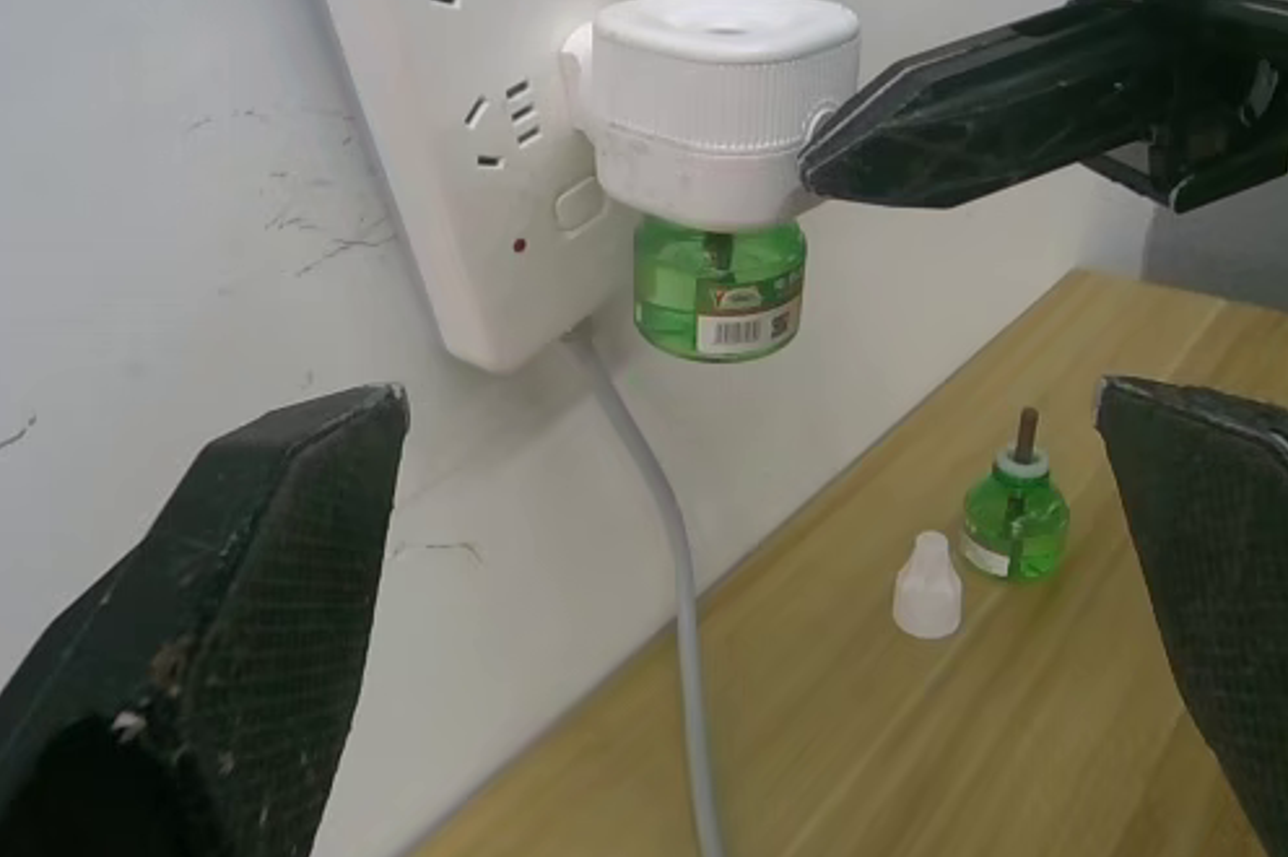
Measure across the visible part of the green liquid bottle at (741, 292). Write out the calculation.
True size ≈ 4.1 cm
Edge pixels: (635, 289), (801, 295)
Apparent size = sqrt((801 - 635)^2 + (295 - 289)^2) = 166 px
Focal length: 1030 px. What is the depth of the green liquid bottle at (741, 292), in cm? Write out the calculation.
Distance from the camera = focal length * true size / apparent size = 1030 * 4.1 / 166 = 25.4 cm
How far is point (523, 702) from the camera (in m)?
0.367
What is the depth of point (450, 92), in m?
0.233
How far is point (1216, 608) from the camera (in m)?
0.082
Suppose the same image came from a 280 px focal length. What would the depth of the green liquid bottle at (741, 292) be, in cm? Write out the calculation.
Distance from the camera = focal length * true size / apparent size = 280 * 4.1 / 166 = 6.9 cm
